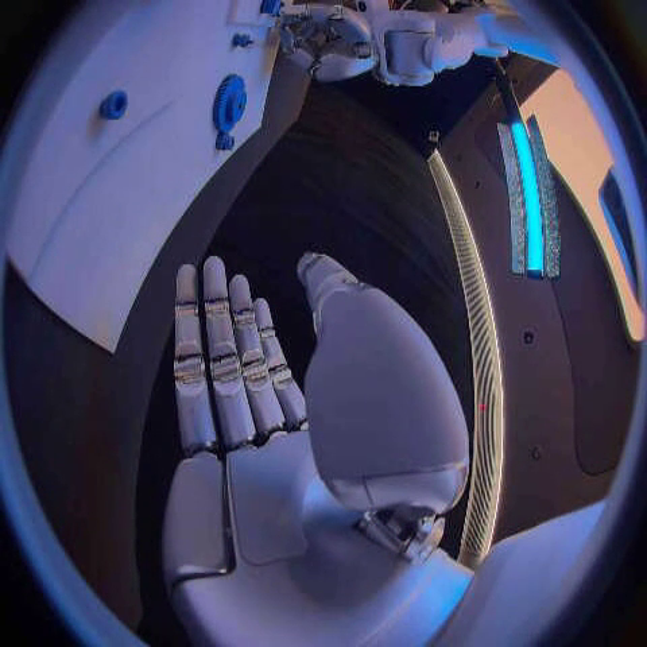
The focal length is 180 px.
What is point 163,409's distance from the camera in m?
0.214

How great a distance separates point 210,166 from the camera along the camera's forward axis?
0.610 ft

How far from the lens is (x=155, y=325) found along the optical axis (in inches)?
7.64

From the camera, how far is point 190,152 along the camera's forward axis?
133 mm

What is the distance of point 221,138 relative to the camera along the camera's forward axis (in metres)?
0.167

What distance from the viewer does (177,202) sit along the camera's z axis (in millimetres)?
150

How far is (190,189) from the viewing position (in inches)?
6.48
